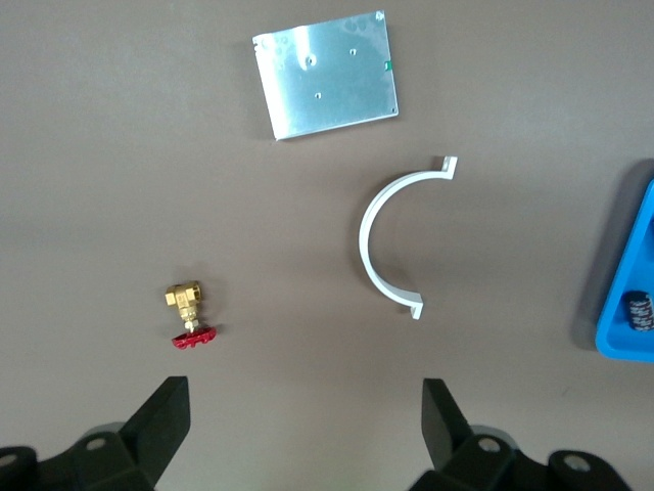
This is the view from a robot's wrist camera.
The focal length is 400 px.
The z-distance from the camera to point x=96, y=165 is 17 in.
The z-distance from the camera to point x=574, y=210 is 19 in.
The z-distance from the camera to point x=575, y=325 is 21 in.
